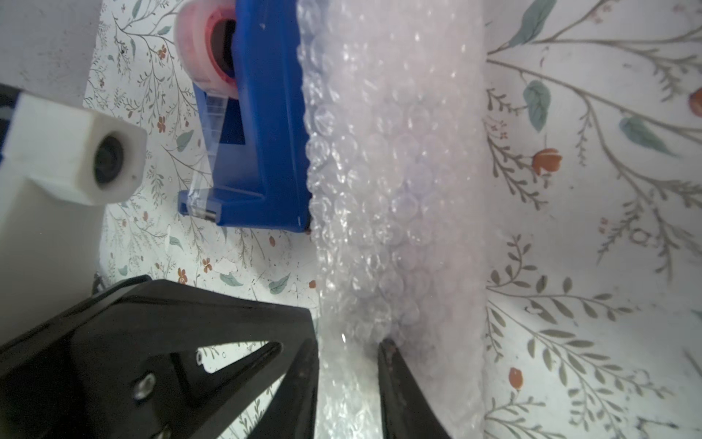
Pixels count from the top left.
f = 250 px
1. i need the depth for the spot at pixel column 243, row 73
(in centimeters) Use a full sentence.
Seen from the camera, the spot at pixel column 243, row 73 lies at a depth of 12.6 centimeters.
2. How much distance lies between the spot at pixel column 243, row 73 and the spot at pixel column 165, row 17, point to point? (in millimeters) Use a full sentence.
A straight line from the spot at pixel column 243, row 73 to the spot at pixel column 165, row 17 would be 257 millimeters long.
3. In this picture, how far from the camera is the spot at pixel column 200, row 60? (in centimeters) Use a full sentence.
Seen from the camera, the spot at pixel column 200, row 60 lies at a depth of 12.3 centimeters.
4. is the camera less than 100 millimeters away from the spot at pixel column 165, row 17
no
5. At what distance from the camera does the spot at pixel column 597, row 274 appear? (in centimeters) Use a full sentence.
The camera sees the spot at pixel column 597, row 274 at a depth of 11.1 centimeters.
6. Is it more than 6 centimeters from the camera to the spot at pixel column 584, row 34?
yes
